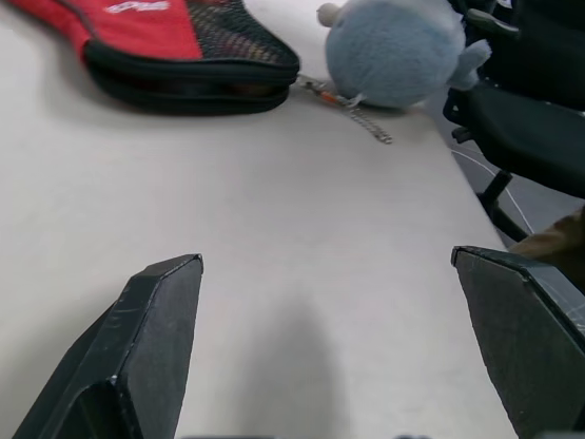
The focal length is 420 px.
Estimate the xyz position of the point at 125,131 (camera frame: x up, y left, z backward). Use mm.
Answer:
(39, 73, -181)

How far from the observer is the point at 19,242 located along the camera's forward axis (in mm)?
127

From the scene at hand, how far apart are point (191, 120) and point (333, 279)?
10.5 cm

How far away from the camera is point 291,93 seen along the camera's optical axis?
0.251 m

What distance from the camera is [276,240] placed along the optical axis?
160 mm

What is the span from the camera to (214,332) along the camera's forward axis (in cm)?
12.4

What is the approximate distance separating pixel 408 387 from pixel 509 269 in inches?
2.58

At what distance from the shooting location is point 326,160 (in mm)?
210

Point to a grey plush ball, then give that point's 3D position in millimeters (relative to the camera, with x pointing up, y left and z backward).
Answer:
(398, 45), at (93, -57, -224)

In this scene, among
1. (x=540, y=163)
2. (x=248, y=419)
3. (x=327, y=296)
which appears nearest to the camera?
(x=248, y=419)

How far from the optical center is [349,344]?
136 millimetres

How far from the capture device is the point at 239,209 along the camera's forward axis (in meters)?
0.166

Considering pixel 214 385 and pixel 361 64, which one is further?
pixel 361 64

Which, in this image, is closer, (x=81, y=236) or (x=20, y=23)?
(x=81, y=236)

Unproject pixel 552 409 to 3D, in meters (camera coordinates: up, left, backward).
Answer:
(-0.031, -0.042, -0.068)

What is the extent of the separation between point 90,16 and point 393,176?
17.3 cm

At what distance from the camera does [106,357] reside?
0.061 meters

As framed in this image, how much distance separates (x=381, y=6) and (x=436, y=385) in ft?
0.623
